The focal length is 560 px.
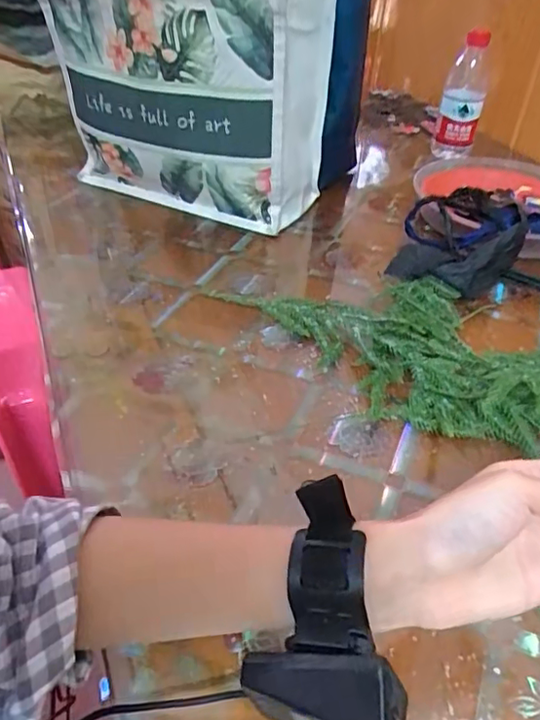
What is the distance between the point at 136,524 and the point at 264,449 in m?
0.14

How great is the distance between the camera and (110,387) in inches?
17.77

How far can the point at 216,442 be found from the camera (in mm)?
415

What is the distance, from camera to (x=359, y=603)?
0.25 metres

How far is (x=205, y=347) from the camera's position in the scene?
19.45 inches

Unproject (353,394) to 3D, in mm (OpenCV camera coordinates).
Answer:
(68, 28, 459)

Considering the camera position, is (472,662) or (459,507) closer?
(459,507)

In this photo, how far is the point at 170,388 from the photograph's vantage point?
45.6 cm

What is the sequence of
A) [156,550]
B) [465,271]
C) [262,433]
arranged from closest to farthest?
[156,550] → [262,433] → [465,271]

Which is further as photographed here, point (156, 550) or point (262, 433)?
point (262, 433)

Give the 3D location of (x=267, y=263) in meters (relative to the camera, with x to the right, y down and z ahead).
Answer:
(-0.003, -0.105, 0.619)

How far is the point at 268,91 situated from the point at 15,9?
2.653 ft

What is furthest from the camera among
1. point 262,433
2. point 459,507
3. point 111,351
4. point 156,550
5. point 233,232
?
point 233,232

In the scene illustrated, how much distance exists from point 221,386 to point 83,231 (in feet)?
1.05

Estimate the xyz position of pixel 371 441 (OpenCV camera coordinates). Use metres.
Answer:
(0.077, 0.062, 0.427)

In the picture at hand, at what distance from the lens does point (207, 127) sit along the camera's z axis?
0.60 m

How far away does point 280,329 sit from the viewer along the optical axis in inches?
20.70

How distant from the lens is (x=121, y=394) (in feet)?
1.47

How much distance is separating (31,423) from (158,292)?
341 millimetres

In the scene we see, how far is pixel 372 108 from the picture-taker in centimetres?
107.6

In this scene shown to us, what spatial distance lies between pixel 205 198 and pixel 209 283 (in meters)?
0.15

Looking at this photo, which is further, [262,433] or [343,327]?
[343,327]

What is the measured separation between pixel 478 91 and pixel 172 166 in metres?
0.48
